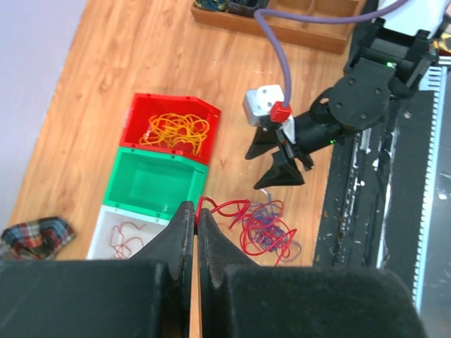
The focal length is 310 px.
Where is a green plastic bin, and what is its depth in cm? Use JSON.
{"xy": [157, 179], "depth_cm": 66.0}
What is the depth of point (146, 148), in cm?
60.0
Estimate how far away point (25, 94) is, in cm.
73.6
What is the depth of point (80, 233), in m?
0.684
